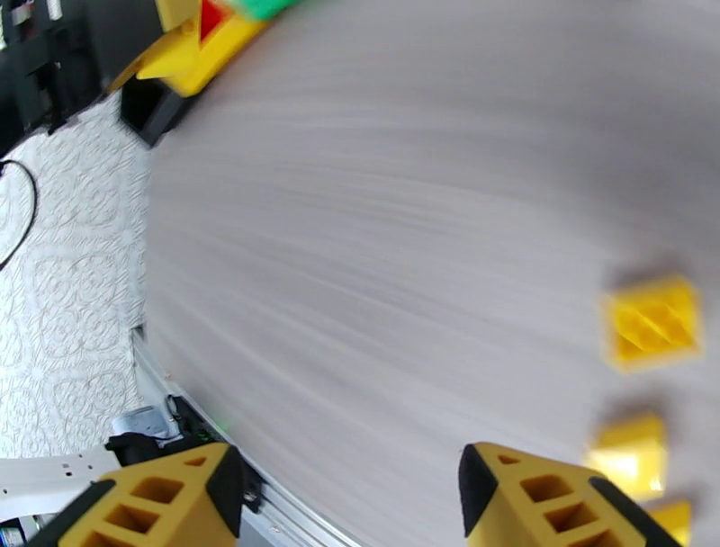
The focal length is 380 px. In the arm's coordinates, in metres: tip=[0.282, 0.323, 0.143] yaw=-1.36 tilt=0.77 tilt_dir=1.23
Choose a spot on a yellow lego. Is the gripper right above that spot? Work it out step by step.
Yellow lego: pixel (653, 318)
Where the gripper would land: (519, 348)
Error right in the image ≈ 0.073 m
Error up in the image ≈ 0.025 m
Image right, in the arm's axes = (cos(yaw), sin(yaw)) = (cos(-1.36), sin(-1.36)) = (0.209, -0.978)
Image up, in the arm's axes = (-sin(yaw), cos(yaw)) = (0.978, 0.209)
Move = error right * image right + error up * image up = 0.073 * (0.209, -0.978) + 0.025 * (0.978, 0.209) = (0.040, -0.066) m
New position = tip + move = (0.282, 0.323) + (0.040, -0.066) = (0.322, 0.257) m
Length of the move = sqrt(0.040^2 + (-0.066)^2) = 0.077 m
Lined up (within 0.02 m)? 0.077 >= 0.02, so no
